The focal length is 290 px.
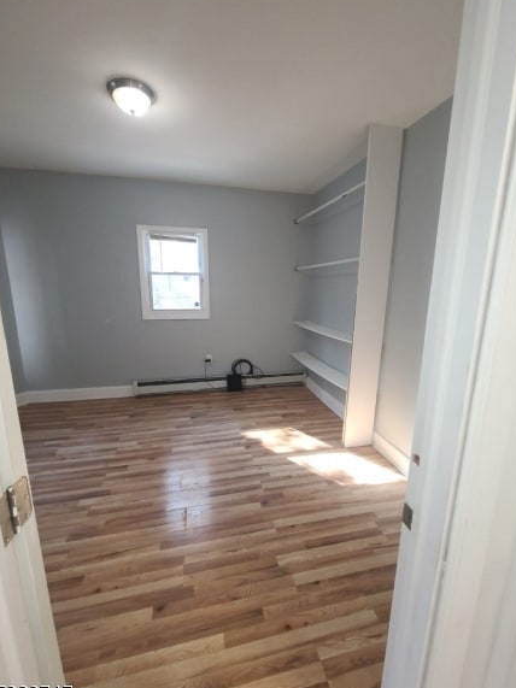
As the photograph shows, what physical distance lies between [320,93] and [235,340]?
279 cm

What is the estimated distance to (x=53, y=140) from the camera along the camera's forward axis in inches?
97.7

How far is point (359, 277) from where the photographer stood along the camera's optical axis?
2385 millimetres

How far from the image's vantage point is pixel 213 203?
144 inches

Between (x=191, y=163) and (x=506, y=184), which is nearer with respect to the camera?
(x=506, y=184)

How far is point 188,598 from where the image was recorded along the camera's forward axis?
138cm

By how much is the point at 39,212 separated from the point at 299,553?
4.05 metres

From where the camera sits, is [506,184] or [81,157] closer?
[506,184]

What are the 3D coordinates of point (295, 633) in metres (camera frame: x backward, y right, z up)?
(-1.24, 0.16, -1.22)

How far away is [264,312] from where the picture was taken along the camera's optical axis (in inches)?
160

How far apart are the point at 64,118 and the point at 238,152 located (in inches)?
52.3

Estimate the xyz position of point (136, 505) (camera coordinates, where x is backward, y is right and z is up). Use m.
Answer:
(-1.98, -0.81, -1.09)

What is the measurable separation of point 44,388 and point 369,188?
4.10 meters

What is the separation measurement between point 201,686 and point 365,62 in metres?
2.90

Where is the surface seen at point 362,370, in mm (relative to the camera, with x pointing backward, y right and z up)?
(-2570, 918, -235)

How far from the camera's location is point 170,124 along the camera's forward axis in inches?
87.1

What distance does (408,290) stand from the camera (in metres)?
2.23

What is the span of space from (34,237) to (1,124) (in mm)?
1300

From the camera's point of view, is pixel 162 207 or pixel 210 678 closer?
pixel 210 678

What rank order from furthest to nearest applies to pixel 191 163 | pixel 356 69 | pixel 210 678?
pixel 191 163
pixel 356 69
pixel 210 678

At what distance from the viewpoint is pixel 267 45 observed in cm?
147

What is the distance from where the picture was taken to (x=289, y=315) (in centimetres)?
414

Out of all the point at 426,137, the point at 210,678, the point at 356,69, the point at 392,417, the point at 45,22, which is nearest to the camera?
the point at 210,678
